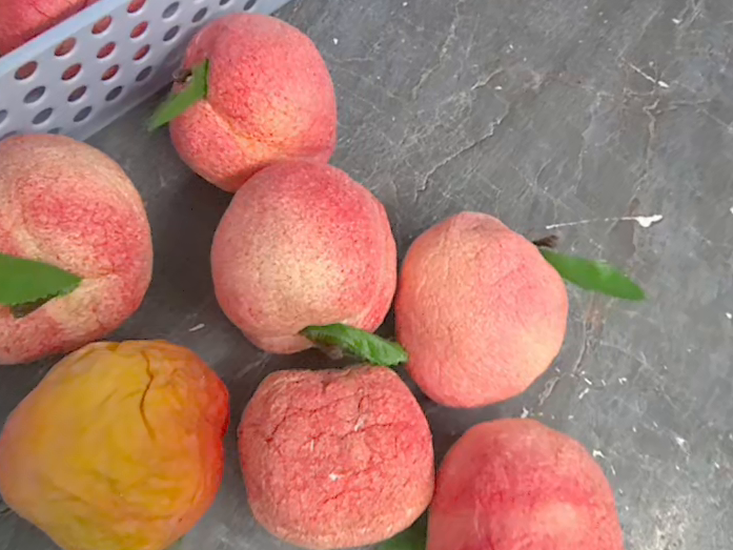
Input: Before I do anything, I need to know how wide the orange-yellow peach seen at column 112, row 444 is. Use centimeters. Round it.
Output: Approx. 6 centimeters
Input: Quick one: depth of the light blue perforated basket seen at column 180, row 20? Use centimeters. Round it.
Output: Approx. 29 centimeters
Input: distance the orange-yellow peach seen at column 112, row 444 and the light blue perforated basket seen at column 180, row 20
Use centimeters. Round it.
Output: Approx. 16 centimeters
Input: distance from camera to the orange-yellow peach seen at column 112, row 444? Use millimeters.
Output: Approx. 209 millimeters
